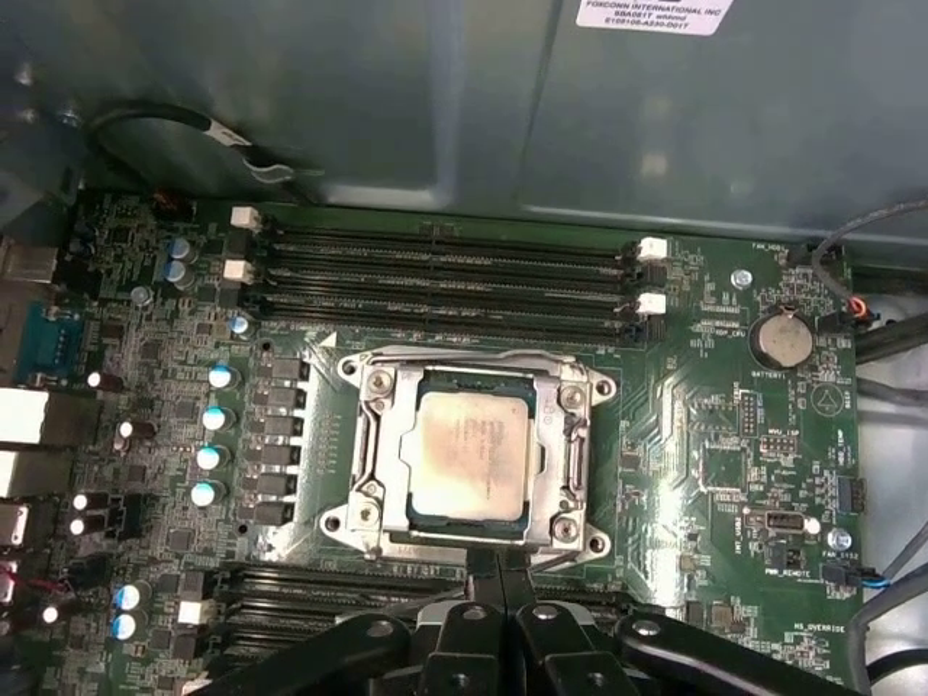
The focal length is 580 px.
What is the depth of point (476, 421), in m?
0.203
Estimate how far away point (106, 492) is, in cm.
20.5
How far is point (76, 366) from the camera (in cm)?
21.2
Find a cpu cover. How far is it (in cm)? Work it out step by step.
Location: (376, 435)
Edges: (354, 450), (587, 458)
Size in the image = sqrt((587 - 354)^2 + (458 - 450)^2) = 233 px
Physical size: about 8.3 cm
Distance from the camera = focal length * physical size / size in the image = 580 * 8.3 / 233 = 20.7 cm
